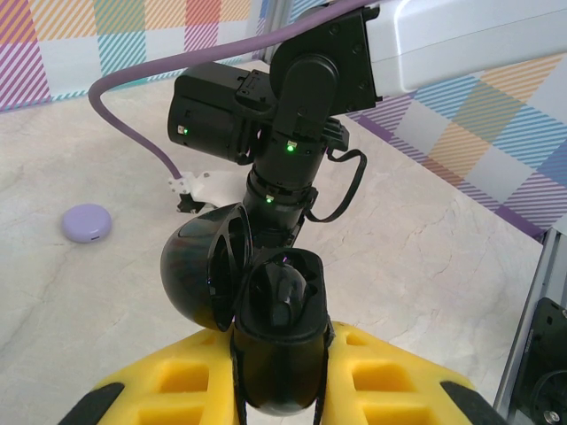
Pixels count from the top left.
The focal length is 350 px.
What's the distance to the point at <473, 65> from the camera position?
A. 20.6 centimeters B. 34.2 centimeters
A
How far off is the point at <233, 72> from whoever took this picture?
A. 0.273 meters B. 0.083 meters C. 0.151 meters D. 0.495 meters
A
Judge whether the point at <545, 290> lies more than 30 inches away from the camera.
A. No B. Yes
A
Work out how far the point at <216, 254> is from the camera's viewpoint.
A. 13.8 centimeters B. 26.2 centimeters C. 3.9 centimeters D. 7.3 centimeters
D
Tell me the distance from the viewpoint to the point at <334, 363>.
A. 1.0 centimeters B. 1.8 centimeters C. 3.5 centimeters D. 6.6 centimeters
D
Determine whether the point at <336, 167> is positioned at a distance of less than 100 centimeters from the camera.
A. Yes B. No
A
